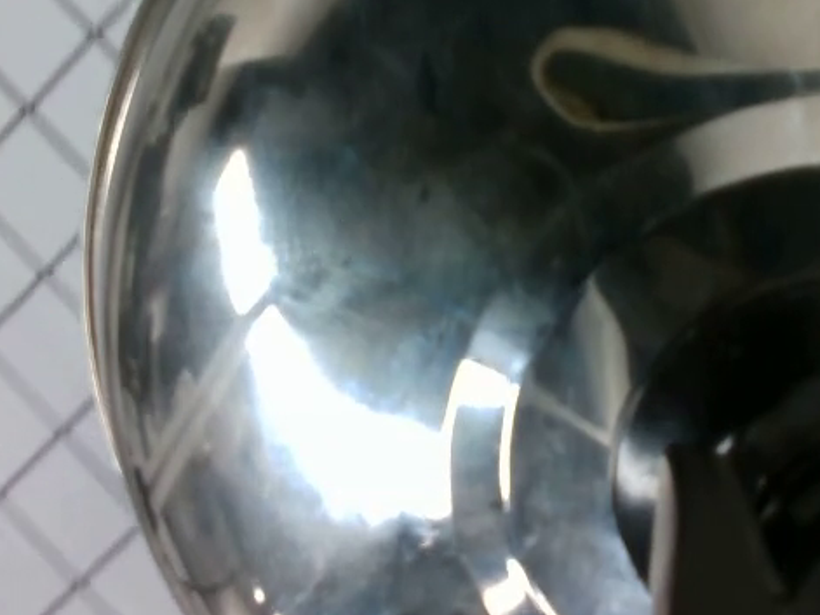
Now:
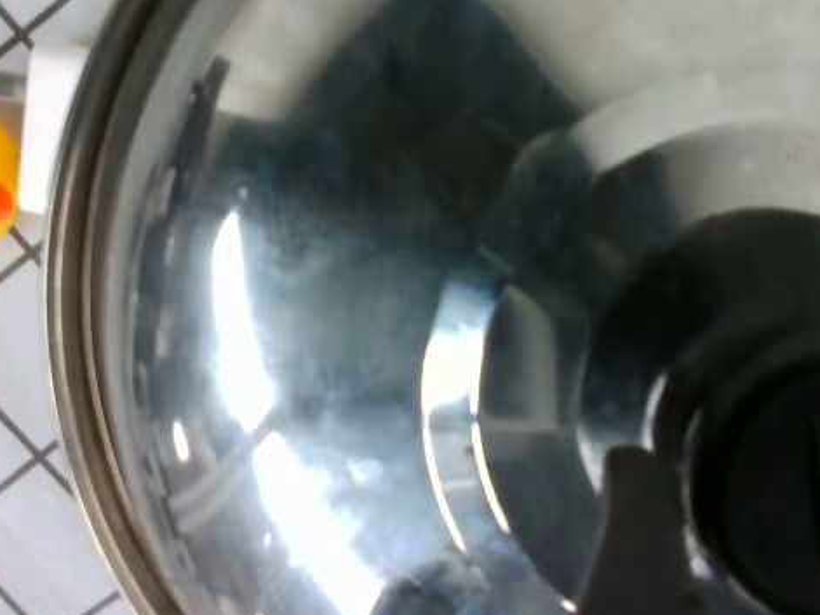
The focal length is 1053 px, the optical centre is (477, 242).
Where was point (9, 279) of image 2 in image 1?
hidden
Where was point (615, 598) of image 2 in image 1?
on the gripper
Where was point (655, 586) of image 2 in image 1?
on the gripper
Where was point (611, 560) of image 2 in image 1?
on the gripper
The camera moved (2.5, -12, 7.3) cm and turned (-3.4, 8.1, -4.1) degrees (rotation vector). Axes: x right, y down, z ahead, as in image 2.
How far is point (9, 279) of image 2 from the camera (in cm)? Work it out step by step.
Match in image 1: hidden, so can't triangulate
Depth ≈ 37.6 cm
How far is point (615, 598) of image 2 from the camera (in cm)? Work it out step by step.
Match in image 1: it moves with the camera, so can't triangulate
Depth ≈ 8.6 cm
